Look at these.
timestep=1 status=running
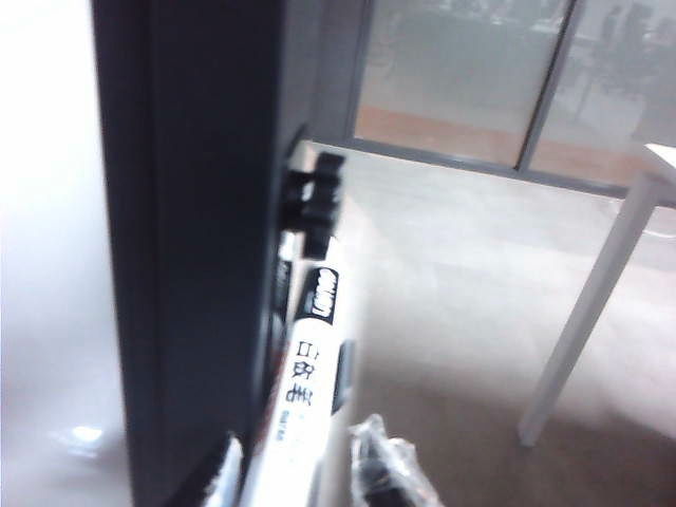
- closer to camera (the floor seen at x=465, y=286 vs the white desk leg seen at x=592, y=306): the white desk leg
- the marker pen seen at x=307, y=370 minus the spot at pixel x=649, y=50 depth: -229 centimeters
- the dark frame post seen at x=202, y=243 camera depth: 9 centimeters
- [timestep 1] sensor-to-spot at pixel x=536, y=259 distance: 205 centimeters
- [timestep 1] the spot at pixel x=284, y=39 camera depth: 8 centimeters
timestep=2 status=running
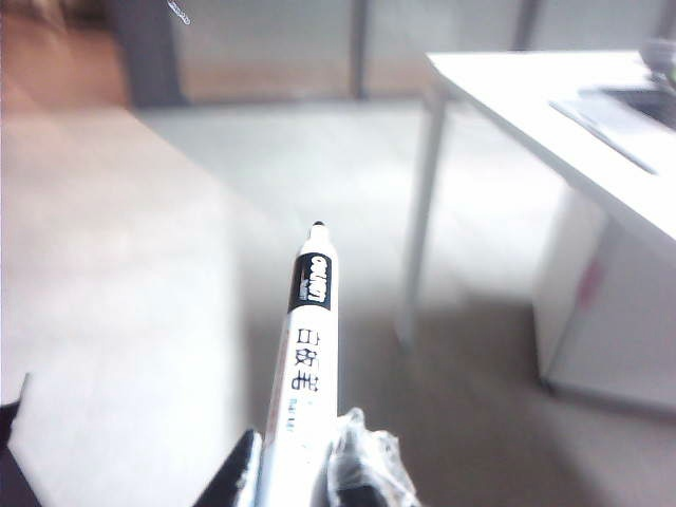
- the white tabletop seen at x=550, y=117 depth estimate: 71 centimeters
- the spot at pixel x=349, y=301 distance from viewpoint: 150 centimeters
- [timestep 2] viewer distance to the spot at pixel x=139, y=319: 141 centimeters
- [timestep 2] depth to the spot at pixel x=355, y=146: 249 centimeters
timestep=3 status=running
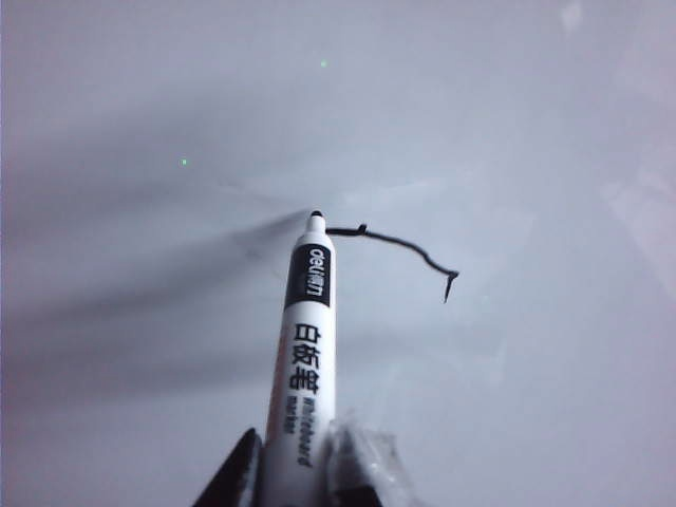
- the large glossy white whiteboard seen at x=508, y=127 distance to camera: 16 centimeters
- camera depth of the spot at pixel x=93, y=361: 28 centimeters
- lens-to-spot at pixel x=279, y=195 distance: 19 centimeters
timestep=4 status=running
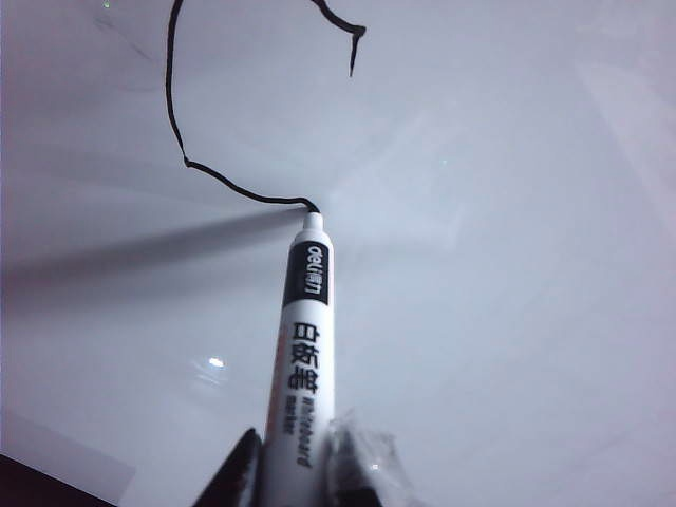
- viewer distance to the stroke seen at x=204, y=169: 18 centimeters
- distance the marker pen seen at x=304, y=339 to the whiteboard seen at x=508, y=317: 12 centimeters
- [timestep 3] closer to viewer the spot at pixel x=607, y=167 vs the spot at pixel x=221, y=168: the spot at pixel x=607, y=167
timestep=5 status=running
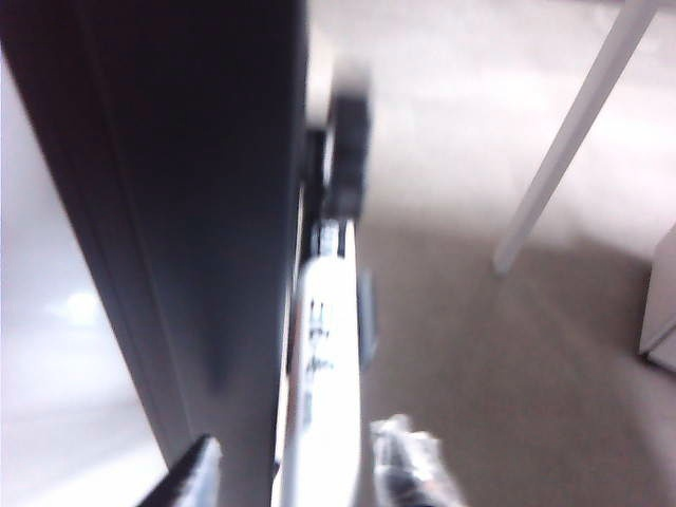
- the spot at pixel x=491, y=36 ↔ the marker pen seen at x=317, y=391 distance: 246 centimeters
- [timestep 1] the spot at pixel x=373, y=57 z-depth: 256 centimeters
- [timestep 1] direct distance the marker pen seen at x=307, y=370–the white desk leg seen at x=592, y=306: 103 centimeters
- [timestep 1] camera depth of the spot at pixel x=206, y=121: 8 centimeters
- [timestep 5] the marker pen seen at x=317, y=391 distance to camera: 9 centimeters
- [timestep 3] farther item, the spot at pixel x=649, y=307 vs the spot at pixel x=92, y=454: the spot at pixel x=92, y=454
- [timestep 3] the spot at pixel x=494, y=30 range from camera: 15 centimeters
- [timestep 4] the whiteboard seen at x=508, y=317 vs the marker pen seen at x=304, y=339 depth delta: 9 centimeters
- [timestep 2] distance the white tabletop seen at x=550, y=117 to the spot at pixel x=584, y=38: 277 centimeters
